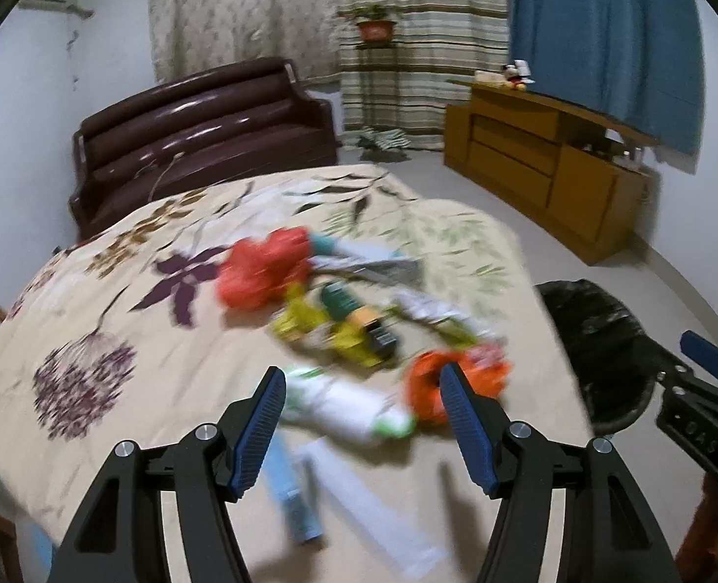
Let me check the distance from the cloth at (111, 320) to pixel (327, 135). Reply in plain English. Answer: distance from the cloth at (111, 320) to pixel (327, 135) is roughly 2028 mm
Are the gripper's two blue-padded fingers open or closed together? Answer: The gripper's fingers are open, with a wide gap between them.
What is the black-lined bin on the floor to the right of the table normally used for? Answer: Holding rubbish.
How far away from the viewer does the cloth at (111, 320) sit? Reply in plain English. Answer: From the lens, the cloth at (111, 320) is about 231 mm away.
the depth at pixel (422, 339)? Reply in plain English. Answer: In this image, the depth of pixel (422, 339) is roughly 202 mm.
Distance of pixel (543, 210) from the lens? Reply in plain English. Answer: The camera sees pixel (543, 210) at a depth of 1323 mm.
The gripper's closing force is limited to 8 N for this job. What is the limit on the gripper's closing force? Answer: 8 N.
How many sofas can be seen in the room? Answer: There is one sofa.
